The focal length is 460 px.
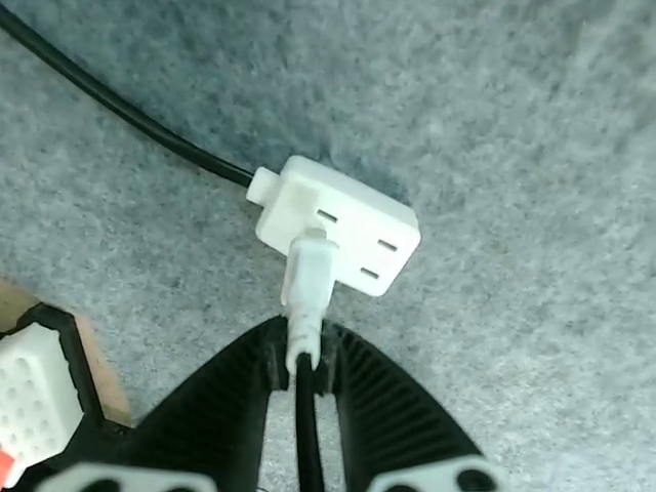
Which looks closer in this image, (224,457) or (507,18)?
(224,457)

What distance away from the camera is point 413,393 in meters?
0.097

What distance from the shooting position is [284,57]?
0.424 feet

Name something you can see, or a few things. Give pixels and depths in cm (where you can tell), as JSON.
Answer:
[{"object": "wood-edged board", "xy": [31, 395], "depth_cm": 17.3}, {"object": "white plug", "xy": [308, 278]}, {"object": "white outlet block", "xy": [354, 227], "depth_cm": 13.8}, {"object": "black cord", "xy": [122, 114]}]

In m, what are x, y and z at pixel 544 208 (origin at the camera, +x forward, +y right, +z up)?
(0.157, 0.070, 0.013)

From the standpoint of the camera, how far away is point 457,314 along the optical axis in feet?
0.591

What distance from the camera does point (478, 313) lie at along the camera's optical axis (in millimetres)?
180

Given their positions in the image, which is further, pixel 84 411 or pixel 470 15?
pixel 84 411

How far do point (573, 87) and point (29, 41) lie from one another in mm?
152

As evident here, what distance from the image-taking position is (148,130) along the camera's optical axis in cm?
13.5

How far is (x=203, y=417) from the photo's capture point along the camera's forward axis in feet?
0.292

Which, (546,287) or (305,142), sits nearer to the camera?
(305,142)

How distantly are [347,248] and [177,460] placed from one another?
7.8 centimetres

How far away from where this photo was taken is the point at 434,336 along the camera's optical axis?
0.186 metres

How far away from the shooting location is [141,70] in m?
0.130

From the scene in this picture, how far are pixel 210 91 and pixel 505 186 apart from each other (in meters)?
0.097

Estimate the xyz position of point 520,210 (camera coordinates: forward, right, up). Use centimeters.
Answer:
(15.7, 6.1, 1.2)

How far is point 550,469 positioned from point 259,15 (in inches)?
9.54
